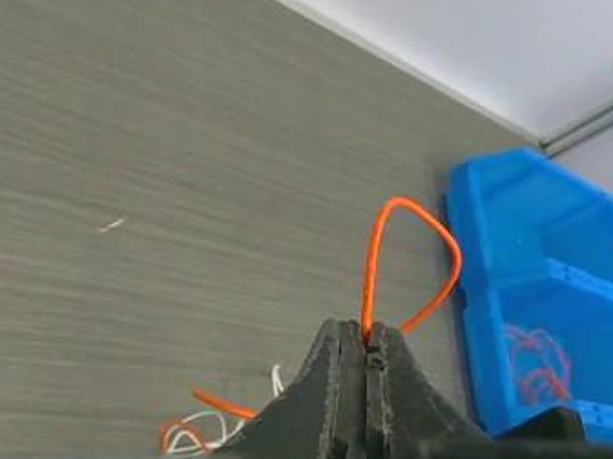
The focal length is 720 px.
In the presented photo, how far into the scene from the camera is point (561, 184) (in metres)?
0.855

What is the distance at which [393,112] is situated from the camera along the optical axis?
2.807 ft

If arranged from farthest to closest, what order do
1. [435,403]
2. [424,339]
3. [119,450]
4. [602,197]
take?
1. [602,197]
2. [424,339]
3. [119,450]
4. [435,403]

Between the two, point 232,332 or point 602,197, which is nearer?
point 232,332

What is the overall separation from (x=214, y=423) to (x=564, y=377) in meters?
0.494

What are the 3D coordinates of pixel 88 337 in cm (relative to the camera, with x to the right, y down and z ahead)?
(-14.8, 7.5, 50.4)

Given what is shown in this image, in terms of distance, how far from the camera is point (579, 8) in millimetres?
874

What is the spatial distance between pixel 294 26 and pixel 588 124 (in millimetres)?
525

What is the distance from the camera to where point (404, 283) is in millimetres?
739

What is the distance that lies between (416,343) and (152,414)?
299mm

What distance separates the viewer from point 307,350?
620 millimetres

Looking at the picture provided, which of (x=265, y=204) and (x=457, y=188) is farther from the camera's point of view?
(x=457, y=188)

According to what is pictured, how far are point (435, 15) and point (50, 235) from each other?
0.561 metres

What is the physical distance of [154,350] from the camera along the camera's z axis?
531 millimetres

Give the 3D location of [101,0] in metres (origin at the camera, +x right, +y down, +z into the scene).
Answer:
(-0.174, -0.196, 0.639)

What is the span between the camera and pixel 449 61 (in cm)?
95.1

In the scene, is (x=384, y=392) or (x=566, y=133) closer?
(x=384, y=392)

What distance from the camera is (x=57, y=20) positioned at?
0.600 m

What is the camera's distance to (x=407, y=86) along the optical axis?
2.954 ft

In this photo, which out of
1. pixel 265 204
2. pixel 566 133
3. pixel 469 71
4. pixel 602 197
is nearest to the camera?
pixel 265 204

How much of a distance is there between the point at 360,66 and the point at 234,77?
0.659 feet

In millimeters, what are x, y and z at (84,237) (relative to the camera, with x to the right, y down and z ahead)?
(-159, 6, 536)

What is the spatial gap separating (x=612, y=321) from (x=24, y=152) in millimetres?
675
